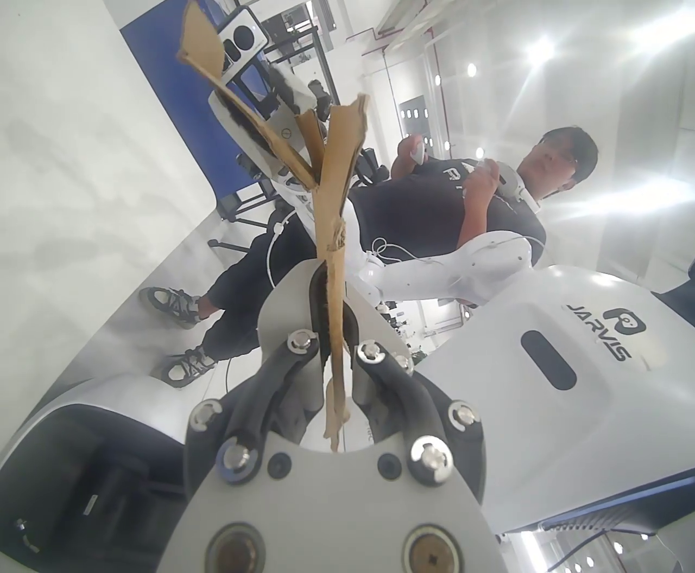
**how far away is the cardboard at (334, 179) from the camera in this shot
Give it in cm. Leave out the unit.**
9.7

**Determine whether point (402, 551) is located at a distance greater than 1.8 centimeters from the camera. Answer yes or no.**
Yes

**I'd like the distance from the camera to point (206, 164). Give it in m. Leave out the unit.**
0.615

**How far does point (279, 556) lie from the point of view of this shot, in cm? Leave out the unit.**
4.4

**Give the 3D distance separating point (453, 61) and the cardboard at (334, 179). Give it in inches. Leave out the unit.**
309.7

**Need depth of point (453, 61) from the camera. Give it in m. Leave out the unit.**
5.540

